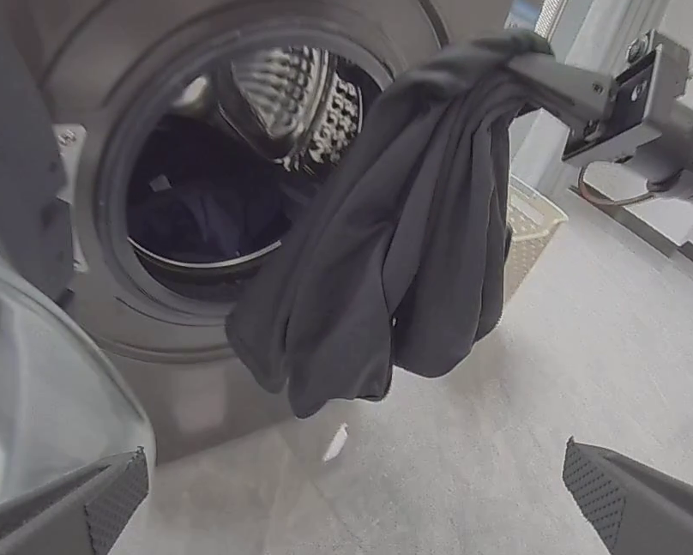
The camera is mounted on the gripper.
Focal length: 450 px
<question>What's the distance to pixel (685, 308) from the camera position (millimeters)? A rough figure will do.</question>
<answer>1692 millimetres</answer>
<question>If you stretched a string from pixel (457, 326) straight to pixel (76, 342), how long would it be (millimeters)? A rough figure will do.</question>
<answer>217 millimetres</answer>
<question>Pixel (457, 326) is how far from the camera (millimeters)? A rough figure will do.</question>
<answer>284 millimetres</answer>
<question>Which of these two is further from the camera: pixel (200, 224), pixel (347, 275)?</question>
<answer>Pixel (200, 224)</answer>
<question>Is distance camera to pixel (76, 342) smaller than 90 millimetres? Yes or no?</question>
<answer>No</answer>
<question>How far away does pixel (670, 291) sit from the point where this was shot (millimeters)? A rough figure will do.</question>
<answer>1793 millimetres</answer>
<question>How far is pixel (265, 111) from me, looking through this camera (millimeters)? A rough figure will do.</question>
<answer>677 millimetres</answer>
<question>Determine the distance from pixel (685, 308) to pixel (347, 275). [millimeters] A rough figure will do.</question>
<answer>2058 millimetres</answer>
